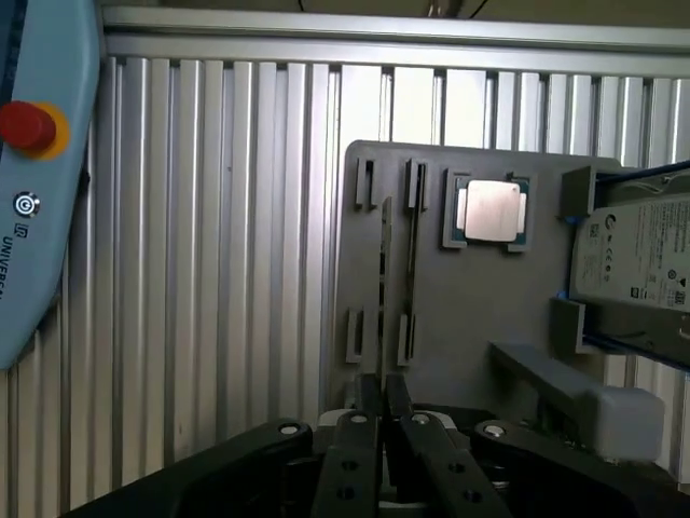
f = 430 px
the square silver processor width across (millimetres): 48
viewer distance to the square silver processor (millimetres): 301
